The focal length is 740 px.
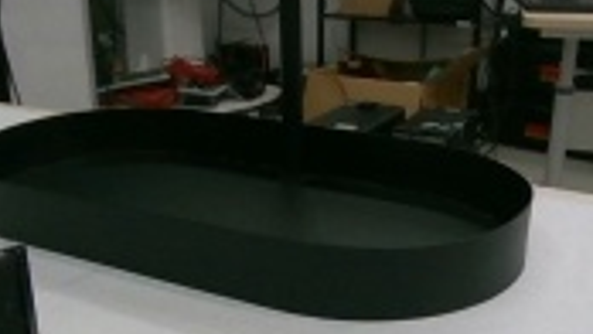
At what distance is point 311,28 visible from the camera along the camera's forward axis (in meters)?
3.280

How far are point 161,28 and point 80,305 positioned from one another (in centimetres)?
289.1

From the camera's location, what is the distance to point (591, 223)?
370mm

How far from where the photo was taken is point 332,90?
8.772 feet

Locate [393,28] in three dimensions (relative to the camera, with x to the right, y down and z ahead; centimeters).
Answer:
(41.4, -57.7, 320.6)

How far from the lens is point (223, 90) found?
2.979m

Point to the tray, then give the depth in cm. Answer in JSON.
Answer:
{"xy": [257, 213], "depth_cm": 38.4}

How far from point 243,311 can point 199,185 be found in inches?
6.10

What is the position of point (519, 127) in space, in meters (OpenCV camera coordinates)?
(0.852, -0.145, 2.831)

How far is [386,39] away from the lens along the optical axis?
3234 mm

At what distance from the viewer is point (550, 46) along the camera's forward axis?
2.685 meters

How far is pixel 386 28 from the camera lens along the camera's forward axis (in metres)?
3.221

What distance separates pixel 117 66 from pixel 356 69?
0.985 meters

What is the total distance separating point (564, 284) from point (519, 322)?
4.4 centimetres

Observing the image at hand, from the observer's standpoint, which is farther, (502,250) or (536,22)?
(536,22)

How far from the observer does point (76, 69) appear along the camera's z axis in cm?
265.5

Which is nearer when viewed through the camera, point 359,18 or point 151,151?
point 151,151

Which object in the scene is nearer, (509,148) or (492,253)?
(492,253)
